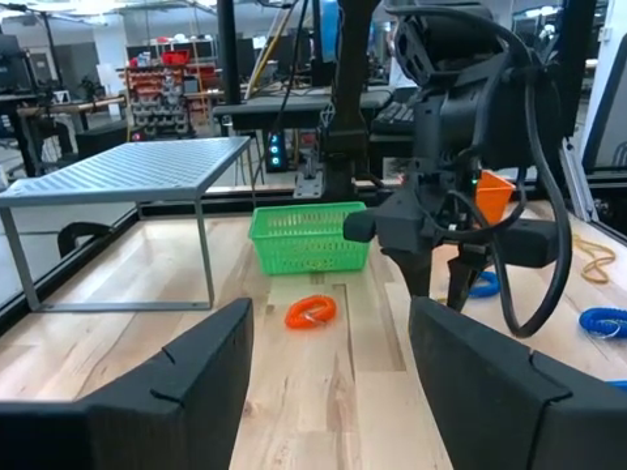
Question: Work out which of the spot at pixel (529, 56) and the spot at pixel (244, 80) is closer to the camera.
Answer: The spot at pixel (529, 56)

Question: Which of these two is further from the camera: the spot at pixel (621, 78), the spot at pixel (426, 341)?
Answer: The spot at pixel (621, 78)

Question: Order the spot at pixel (380, 431) and the spot at pixel (200, 56) by distance to the camera: which is closest?
Answer: The spot at pixel (380, 431)

Question: Not the pixel distance, the real one: how far is the spot at pixel (621, 78) from the spot at pixel (200, 56) in inches? Round it.
Answer: Roughly 132 inches

Question: Determine the distance from the spot at pixel (380, 431) to the spot at pixel (244, 80). Answer in inches. Round it.
Answer: Roughly 50 inches

Question: How far from the camera would you say the spot at pixel (310, 260) is in inches? Round it.
Answer: Roughly 20 inches

Question: I need the actual distance from the spot at pixel (529, 56) to the spot at pixel (426, 341), not the on-screen one. Answer in inches. Round it.
Answer: Roughly 10 inches

